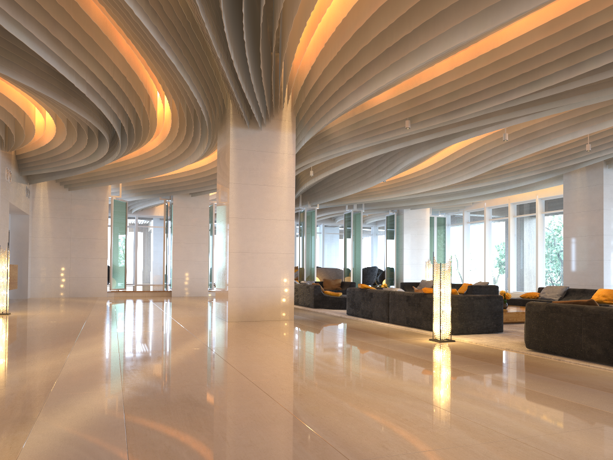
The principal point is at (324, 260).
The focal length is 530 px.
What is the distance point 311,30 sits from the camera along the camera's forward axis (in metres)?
7.02

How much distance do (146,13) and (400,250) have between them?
1749 cm

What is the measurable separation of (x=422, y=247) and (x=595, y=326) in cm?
1700

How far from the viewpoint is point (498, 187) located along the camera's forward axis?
1667 centimetres

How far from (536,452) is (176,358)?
3852 millimetres

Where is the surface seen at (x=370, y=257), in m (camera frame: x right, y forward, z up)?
(2.59, 29.90, 0.19)

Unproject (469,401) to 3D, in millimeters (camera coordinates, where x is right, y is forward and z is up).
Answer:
(1026, 3780, -1003)

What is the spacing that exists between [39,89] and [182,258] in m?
11.1

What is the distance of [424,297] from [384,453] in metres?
5.75

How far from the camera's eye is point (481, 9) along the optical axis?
5.40 meters

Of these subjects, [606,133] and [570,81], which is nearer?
[570,81]

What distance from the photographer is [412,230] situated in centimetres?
2206

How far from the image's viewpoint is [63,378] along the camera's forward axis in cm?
448

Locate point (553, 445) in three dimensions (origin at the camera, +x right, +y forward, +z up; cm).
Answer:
(122, 282, -99)

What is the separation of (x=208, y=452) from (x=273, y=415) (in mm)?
734

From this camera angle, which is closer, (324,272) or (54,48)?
(54,48)

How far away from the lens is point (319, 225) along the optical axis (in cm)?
2878

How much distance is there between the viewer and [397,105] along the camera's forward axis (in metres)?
9.48

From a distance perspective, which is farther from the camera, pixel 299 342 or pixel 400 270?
pixel 400 270

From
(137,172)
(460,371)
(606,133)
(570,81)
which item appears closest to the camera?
(460,371)

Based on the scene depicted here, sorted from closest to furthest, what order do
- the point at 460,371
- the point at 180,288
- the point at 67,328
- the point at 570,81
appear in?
the point at 460,371 → the point at 570,81 → the point at 67,328 → the point at 180,288

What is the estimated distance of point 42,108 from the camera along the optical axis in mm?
10628

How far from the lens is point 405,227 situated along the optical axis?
71.9 ft
